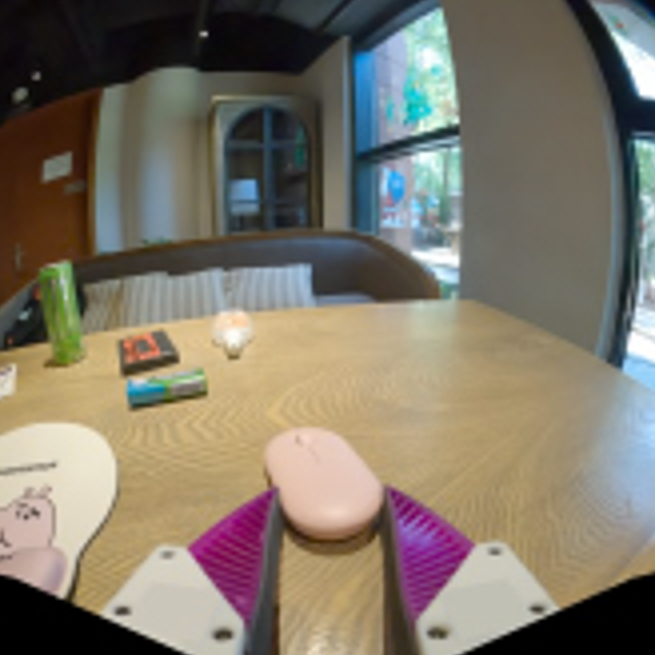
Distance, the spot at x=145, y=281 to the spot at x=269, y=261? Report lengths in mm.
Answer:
541 mm
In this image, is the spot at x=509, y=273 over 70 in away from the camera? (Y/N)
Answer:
N
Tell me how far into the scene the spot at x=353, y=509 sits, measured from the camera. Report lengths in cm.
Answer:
15.1 cm
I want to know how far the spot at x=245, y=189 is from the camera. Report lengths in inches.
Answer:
94.8 in
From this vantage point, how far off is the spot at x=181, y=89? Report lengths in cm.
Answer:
240.5 cm
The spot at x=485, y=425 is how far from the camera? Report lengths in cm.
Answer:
27.3 cm
